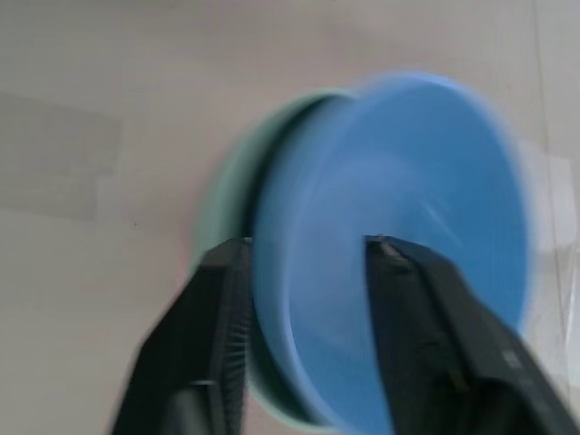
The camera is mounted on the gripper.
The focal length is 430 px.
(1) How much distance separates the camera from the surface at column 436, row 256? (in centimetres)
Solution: Approx. 8.0 cm.
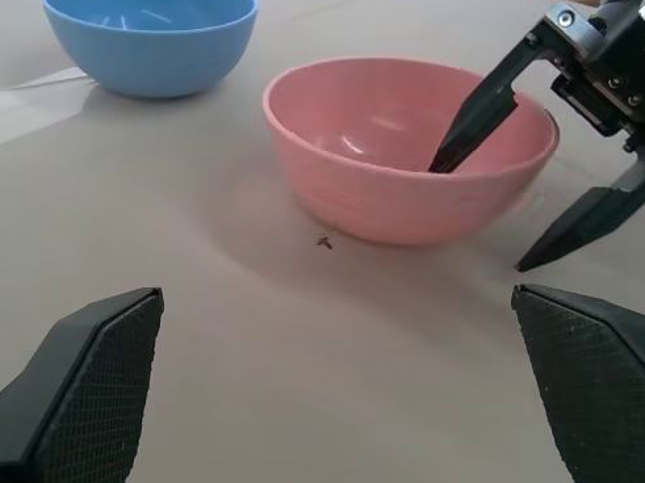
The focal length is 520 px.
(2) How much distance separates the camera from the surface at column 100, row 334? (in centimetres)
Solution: Approx. 7.3 cm.
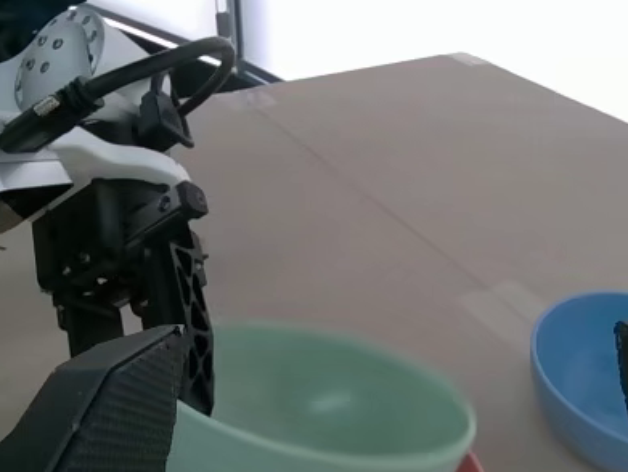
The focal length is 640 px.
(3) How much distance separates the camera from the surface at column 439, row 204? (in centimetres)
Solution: Approx. 59.4 cm.
